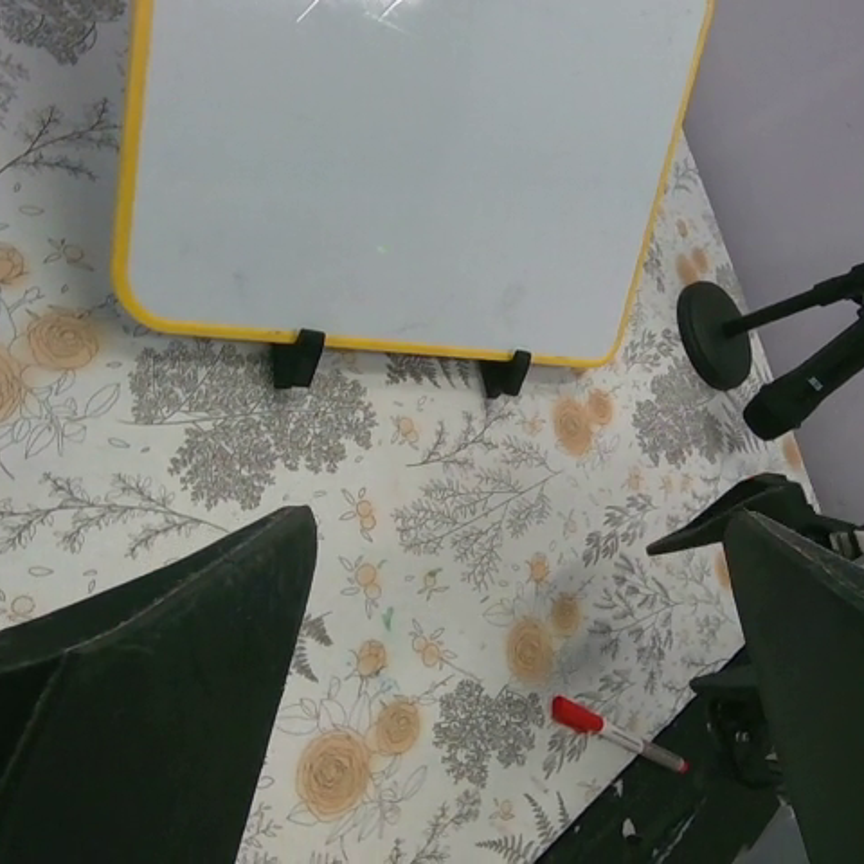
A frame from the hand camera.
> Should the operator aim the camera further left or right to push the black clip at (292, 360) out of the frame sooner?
right
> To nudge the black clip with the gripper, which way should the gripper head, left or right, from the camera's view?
left
